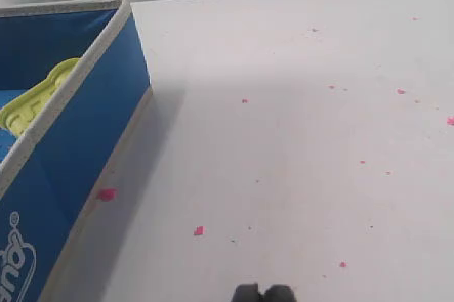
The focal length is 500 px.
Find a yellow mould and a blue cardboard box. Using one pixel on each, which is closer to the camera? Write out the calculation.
Yellow mould: at (33, 99), depth ≈ 39.2 cm
Blue cardboard box: at (54, 204), depth ≈ 27.9 cm
Compare the depths: 27.9 < 39.2
Answer: blue cardboard box
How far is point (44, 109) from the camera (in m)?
0.268
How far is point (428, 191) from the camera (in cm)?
32.0
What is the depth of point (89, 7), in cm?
39.5
